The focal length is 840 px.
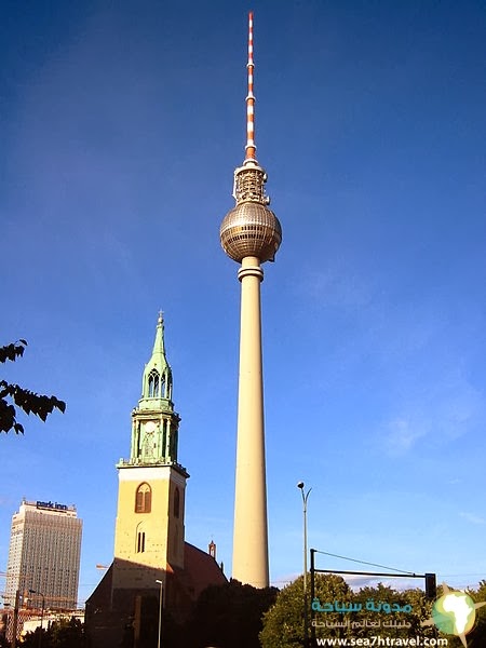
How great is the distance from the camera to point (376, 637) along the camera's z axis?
173 ft

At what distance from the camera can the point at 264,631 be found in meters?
61.7

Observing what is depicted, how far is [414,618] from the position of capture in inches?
2255

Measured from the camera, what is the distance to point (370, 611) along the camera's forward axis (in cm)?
5722

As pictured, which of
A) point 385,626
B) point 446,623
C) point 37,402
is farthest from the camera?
point 385,626

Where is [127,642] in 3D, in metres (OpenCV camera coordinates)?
(-10.94, 30.26, 79.62)

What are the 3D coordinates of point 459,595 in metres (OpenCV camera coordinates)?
(8.67, 10.88, 33.53)

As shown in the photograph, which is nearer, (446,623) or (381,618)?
(446,623)

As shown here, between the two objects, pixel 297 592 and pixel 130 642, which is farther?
pixel 130 642

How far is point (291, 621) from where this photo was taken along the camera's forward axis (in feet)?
196

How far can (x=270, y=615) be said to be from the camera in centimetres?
6147

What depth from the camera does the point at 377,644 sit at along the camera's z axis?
53.5m

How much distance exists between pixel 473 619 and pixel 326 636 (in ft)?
77.6

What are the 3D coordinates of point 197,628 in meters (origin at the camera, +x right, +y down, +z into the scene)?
(-4.30, 28.47, 78.38)

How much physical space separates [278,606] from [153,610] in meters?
22.8

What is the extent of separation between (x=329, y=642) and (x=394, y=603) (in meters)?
6.80

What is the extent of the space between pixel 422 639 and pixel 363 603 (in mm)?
5659

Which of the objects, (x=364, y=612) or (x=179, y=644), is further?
(x=179, y=644)

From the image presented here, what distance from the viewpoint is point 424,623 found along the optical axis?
34.0 m

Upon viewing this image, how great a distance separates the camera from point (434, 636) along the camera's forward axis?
52.2 m

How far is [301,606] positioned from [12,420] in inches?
2047

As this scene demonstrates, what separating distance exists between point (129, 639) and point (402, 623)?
109ft

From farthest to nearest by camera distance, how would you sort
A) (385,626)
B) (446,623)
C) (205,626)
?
(205,626) > (385,626) > (446,623)
